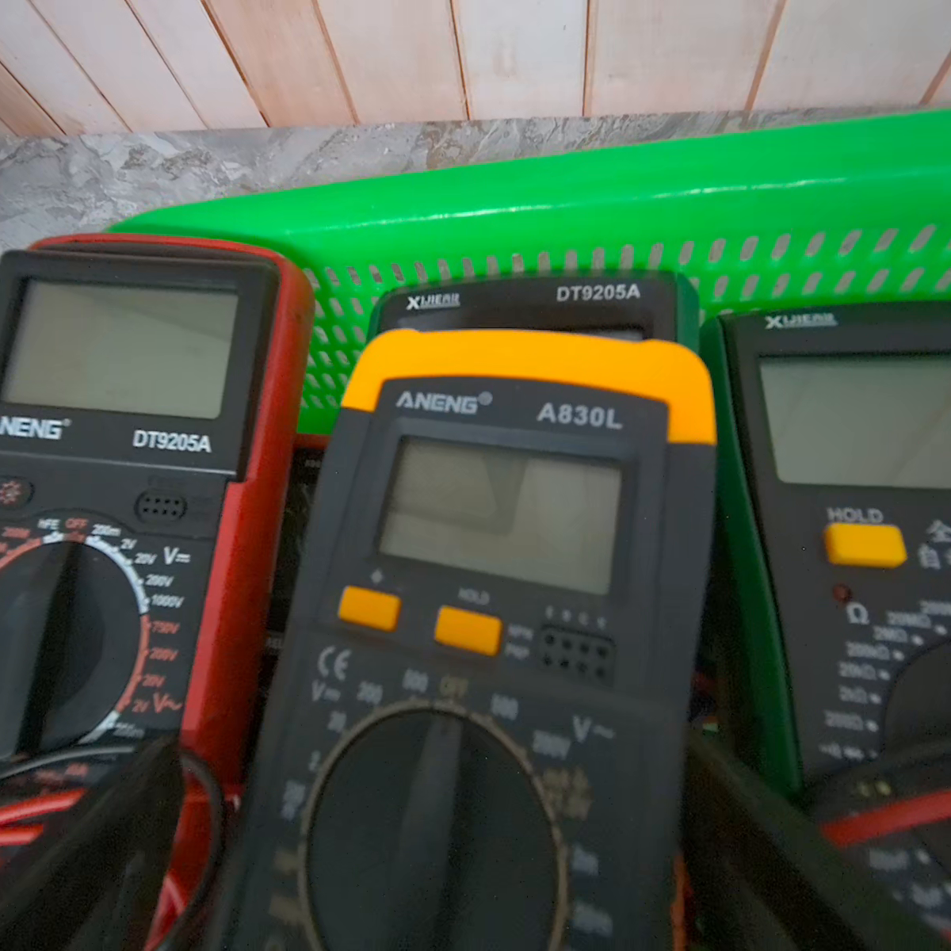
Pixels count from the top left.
Prompt: Would a gripper nudging the red multimeter straight to the image's closest side edge push it right or left?
Response: Left.

Prompt: If you guide a person facing the camera toward the red multimeter by clock directions, with 12 straight ahead, is it closer to 3 o'clock or 9 o'clock?
Response: 3 o'clock.

